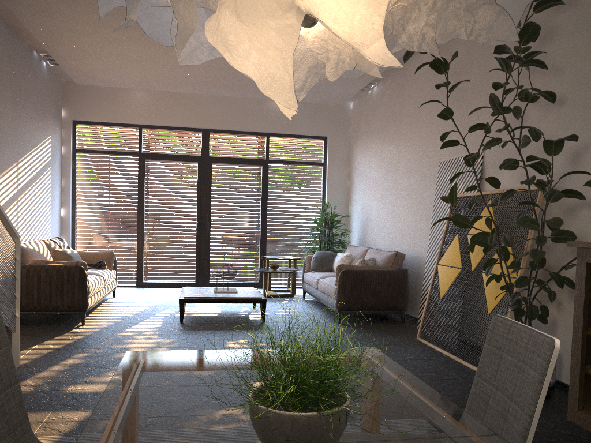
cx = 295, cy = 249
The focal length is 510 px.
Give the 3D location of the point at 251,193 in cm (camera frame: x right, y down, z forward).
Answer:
(-82, -105, 958)

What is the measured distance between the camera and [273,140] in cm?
960

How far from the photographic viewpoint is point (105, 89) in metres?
8.84

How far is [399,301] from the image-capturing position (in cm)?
647

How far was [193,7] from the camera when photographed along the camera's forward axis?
950 mm

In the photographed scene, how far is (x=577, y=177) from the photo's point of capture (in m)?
3.88

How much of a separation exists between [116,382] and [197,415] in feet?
1.25

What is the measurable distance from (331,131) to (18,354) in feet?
23.0

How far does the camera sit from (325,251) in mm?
8774

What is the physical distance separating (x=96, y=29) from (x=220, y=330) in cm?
378

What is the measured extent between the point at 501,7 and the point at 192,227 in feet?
28.6

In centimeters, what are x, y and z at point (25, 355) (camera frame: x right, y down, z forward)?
(-238, 93, 449)

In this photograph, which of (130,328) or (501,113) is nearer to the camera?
(501,113)

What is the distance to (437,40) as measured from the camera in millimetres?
1282

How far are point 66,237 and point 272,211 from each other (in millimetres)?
3663

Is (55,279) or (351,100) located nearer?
(55,279)

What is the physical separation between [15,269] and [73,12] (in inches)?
123

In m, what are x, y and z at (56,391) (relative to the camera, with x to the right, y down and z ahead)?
(-1.67, 0.99, 3.56)

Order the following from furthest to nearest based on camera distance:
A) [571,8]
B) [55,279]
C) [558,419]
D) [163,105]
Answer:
[163,105]
[55,279]
[571,8]
[558,419]

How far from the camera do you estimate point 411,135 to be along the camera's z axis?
22.8 ft

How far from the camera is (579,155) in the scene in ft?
12.7

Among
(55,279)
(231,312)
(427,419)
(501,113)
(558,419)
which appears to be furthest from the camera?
(231,312)

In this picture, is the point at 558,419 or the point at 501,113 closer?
the point at 558,419
